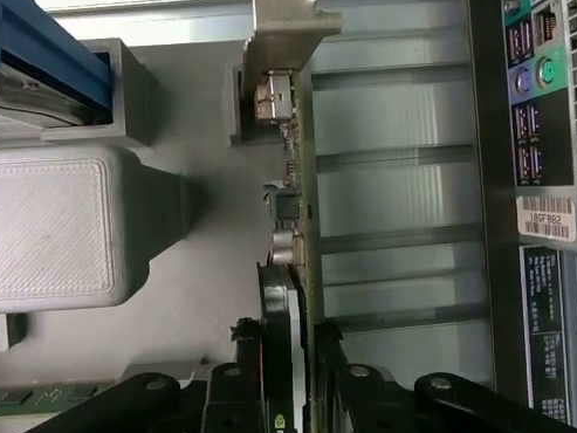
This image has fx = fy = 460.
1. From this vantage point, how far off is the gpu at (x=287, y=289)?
Looks like 14.5 cm.
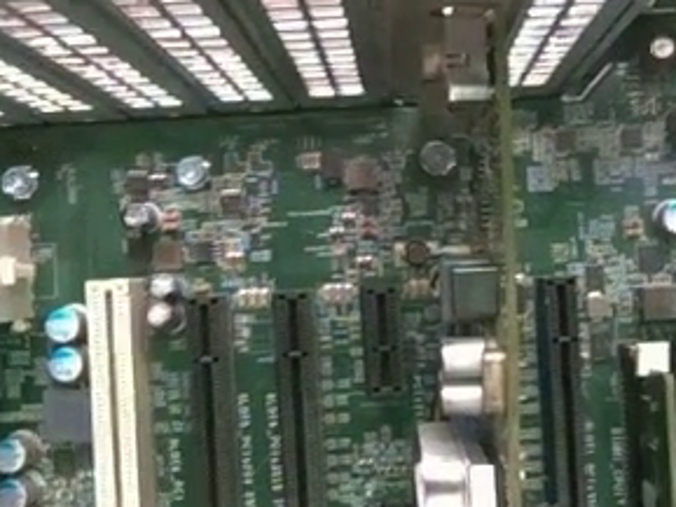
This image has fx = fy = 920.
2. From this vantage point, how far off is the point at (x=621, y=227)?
Looks like 21.7 cm.
